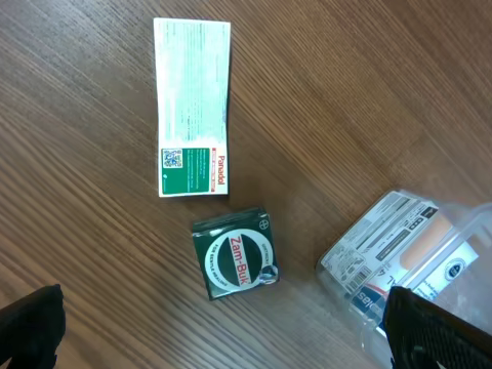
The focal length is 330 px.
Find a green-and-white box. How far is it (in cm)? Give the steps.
Position in the image: (192, 41)
Endpoints: (158, 107), (227, 107)
Size in pixels = 227 - 158 = 69 px
Physical size ≈ 4.7 cm
Distance from the camera = focal length * physical size / size in pixels = 330 * 4.7 / 69 = 22.5 cm
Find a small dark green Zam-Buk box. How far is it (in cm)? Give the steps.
Position in the image: (233, 240)
Endpoints: (200, 262), (273, 243)
Size in pixels = sqrt((273 - 200)^2 + (262 - 243)^2) = 75 px
Physical size ≈ 6.0 cm
Distance from the camera = focal length * physical size / size in pixels = 330 * 6.0 / 75 = 26.4 cm
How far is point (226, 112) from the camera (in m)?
0.26
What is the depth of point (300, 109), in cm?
27.2
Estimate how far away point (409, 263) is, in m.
0.24
